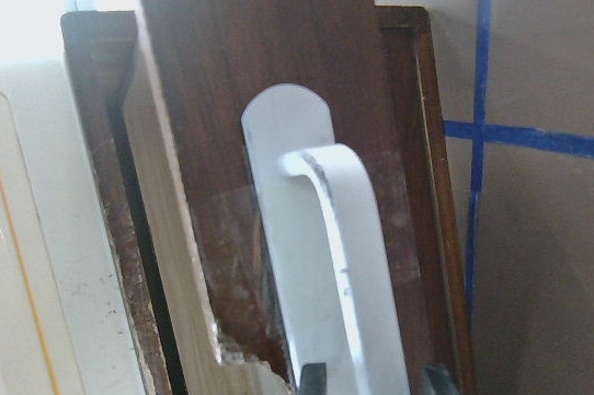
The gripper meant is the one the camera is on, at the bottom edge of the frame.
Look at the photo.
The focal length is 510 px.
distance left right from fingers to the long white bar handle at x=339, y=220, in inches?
Best guess: 0.4 in to the left.

